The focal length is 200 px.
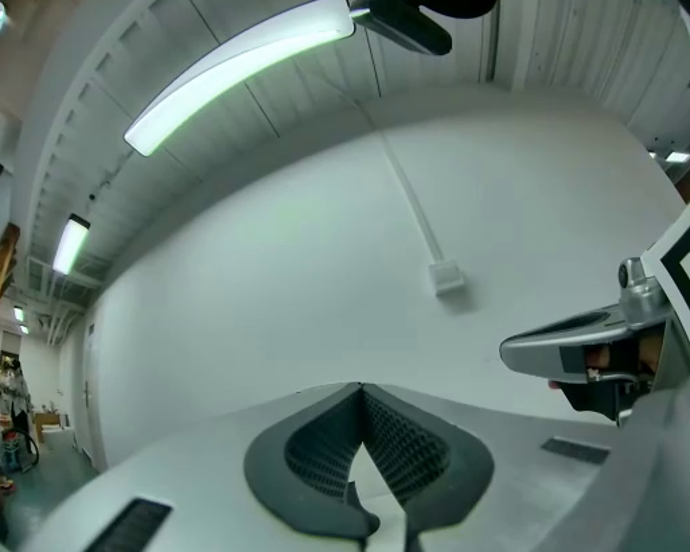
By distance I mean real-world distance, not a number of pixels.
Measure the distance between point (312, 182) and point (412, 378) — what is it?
2.794 ft

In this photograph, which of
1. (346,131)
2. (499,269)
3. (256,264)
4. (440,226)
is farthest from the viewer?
(346,131)

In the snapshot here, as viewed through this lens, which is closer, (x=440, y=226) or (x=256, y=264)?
(x=440, y=226)

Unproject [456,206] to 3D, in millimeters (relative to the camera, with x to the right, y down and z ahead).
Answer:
(381, -244, 623)

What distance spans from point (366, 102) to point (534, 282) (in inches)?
48.30

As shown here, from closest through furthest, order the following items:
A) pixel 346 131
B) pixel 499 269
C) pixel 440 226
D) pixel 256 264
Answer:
pixel 499 269 → pixel 440 226 → pixel 256 264 → pixel 346 131

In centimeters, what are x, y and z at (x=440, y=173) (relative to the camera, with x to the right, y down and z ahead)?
(35.8, -40.0, 68.3)

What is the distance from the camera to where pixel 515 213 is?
54.9 centimetres

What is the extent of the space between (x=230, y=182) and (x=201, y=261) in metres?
0.50

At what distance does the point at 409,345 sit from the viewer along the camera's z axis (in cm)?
53.9

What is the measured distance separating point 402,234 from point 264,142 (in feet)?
3.58

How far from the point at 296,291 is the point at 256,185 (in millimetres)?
664

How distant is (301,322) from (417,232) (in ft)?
1.60

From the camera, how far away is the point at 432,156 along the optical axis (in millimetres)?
718

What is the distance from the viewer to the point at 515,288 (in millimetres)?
487

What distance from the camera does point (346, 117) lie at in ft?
3.17

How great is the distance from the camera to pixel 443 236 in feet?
1.99

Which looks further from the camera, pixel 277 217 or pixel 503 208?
pixel 277 217

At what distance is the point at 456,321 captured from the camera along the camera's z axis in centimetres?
51.8

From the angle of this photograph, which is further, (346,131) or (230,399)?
(346,131)

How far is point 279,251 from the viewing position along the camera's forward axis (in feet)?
2.59

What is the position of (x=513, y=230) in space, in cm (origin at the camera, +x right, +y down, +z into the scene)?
(55.0, -15.6, 53.6)

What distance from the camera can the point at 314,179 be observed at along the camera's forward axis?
2.822ft
